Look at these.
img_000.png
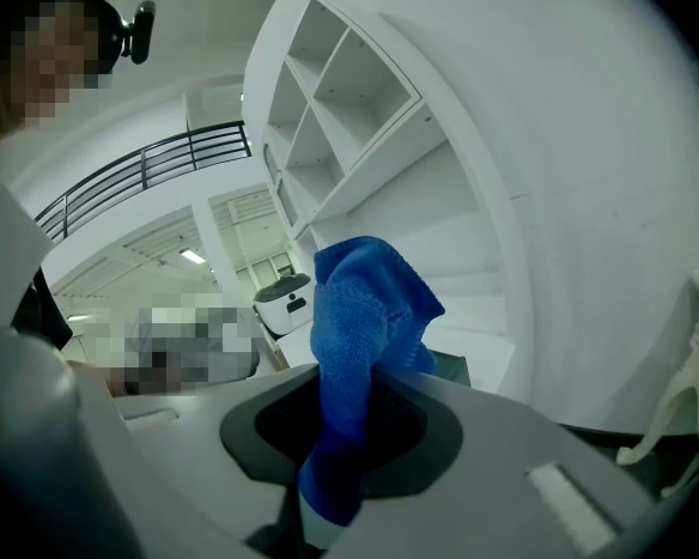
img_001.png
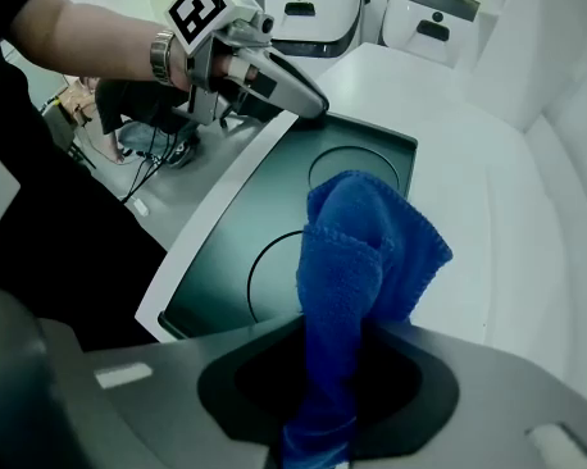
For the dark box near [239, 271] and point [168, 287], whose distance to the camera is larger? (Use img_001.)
Farther: point [168, 287]

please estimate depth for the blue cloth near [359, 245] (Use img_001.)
That's 9 cm.

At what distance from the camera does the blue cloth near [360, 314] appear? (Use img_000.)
About 10 cm from the camera.

